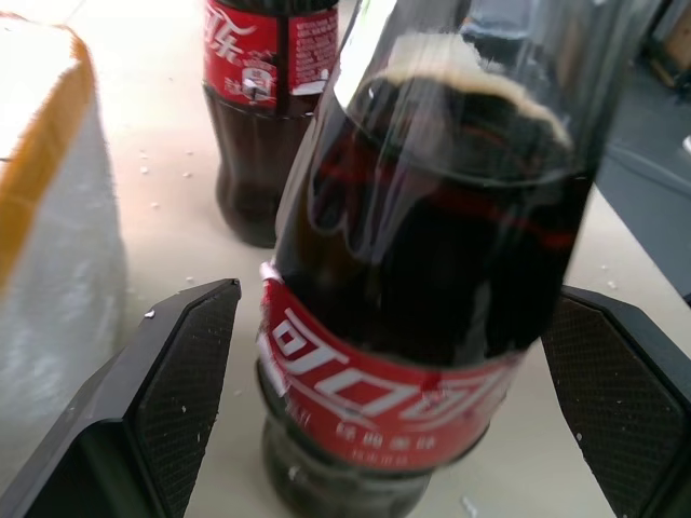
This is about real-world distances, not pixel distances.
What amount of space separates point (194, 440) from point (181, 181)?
0.621 feet

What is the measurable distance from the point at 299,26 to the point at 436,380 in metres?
0.127

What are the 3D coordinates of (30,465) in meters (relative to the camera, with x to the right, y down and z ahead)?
(-0.039, 0.026, 0.052)

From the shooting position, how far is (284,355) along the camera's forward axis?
3.15 inches

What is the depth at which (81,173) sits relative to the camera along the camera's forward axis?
125 millimetres

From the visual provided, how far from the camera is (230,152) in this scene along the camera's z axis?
0.595 feet

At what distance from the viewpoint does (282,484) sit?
4.86 inches

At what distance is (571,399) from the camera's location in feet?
0.275

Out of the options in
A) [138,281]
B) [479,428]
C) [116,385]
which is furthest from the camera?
[138,281]

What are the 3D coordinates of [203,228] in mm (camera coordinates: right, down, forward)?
(-72, -16, 215)

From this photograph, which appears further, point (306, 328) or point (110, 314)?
point (110, 314)

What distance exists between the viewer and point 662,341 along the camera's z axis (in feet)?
0.221

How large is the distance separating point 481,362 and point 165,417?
5.1cm

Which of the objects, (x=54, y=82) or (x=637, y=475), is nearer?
(x=637, y=475)

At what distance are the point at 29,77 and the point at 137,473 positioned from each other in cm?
10.8

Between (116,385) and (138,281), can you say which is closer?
(116,385)

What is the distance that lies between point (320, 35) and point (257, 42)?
2.2 cm

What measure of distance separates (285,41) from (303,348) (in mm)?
116

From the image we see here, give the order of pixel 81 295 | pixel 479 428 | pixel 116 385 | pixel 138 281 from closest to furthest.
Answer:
pixel 116 385 < pixel 479 428 < pixel 81 295 < pixel 138 281

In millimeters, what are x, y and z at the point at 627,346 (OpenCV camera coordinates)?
(45, 14, 68)

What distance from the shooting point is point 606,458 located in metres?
0.073

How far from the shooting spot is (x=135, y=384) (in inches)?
2.37

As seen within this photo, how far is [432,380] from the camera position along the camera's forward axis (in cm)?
7.0
